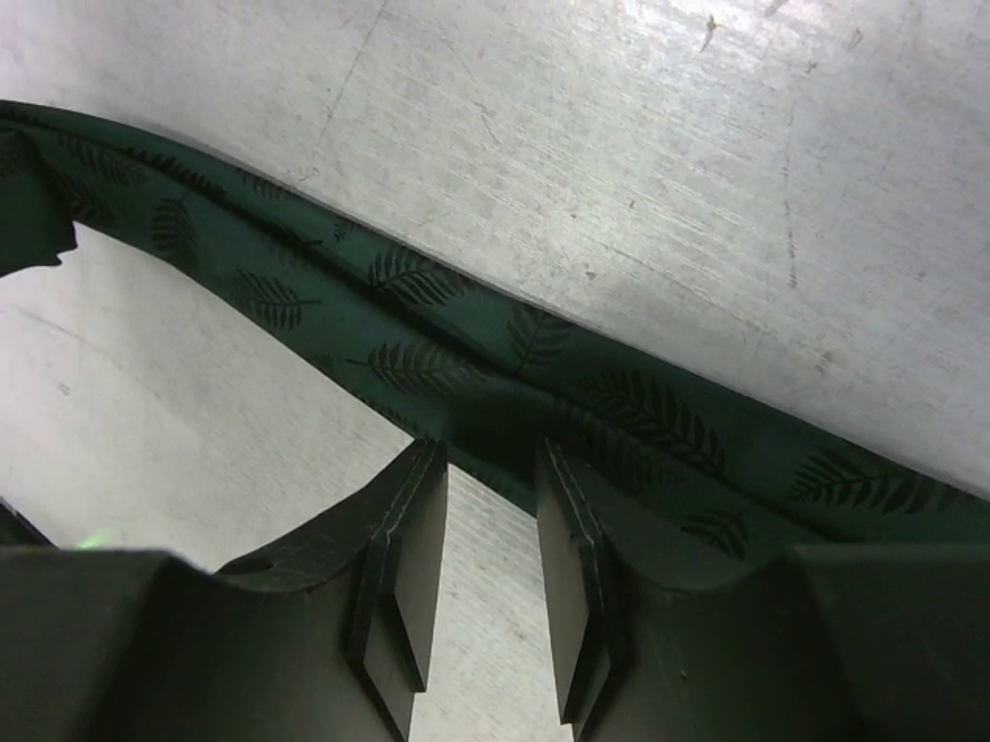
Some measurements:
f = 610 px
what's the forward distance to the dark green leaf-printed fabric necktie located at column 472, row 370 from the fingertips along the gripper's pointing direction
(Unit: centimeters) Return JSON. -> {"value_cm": 1.4}
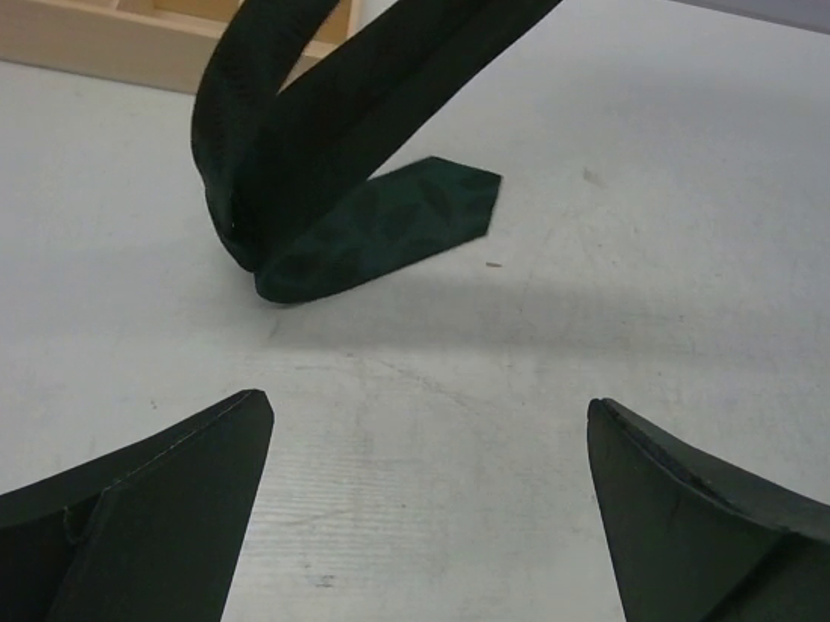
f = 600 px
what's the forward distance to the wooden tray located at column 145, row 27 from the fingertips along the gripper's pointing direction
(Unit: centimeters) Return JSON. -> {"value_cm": 30.8}
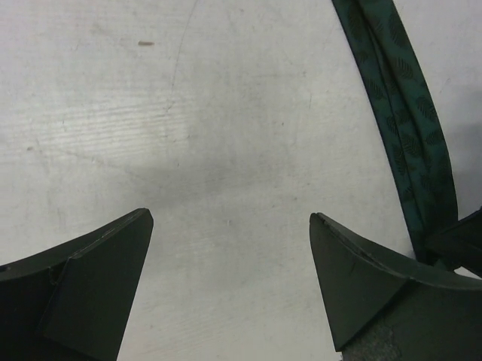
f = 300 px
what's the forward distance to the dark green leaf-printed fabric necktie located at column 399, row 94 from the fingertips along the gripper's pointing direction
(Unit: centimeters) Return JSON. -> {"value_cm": 19.6}
